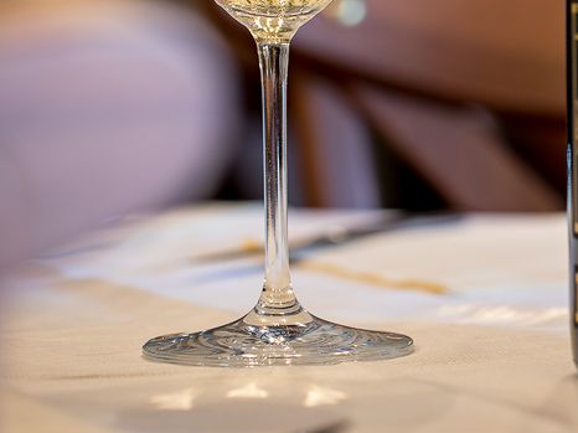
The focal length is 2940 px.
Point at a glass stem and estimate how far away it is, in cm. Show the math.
Pixel: (275, 190)
Opposite edges: (273, 44), (278, 324)
Apparent size = √((278 − 273)² + (324 − 44)²) = 280 px
Physical size ≈ 8.2 cm
Depth = focal length × physical size ÷ apparent size = 2940 × 8.2 ÷ 280 = 86.1 cm
